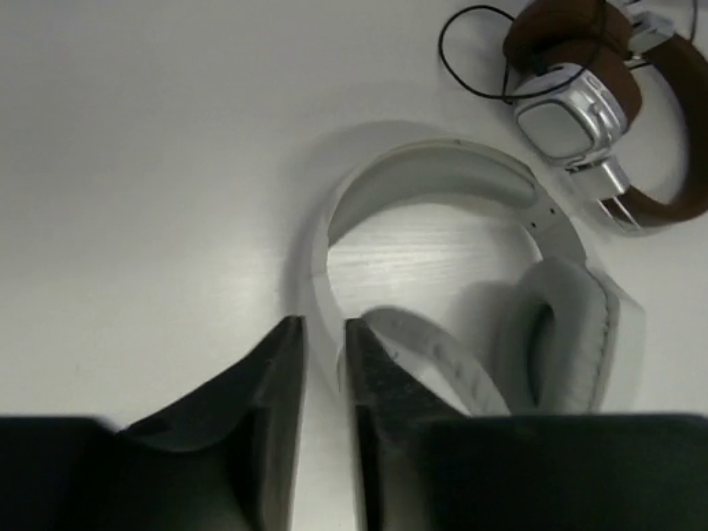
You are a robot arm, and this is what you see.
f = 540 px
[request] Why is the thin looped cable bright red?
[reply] The looped cable isn't red; it's black.
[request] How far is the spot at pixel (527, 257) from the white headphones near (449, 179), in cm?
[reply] roughly 9cm
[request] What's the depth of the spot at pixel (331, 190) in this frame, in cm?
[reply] roughly 34cm
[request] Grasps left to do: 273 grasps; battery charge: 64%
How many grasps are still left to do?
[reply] There are 273 grasps left to do.
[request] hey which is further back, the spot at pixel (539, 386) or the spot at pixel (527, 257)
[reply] the spot at pixel (527, 257)
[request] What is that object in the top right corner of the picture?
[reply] It's a pair of brown and silver headphones.
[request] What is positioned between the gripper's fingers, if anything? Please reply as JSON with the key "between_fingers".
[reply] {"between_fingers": "the band of the white headphones"}
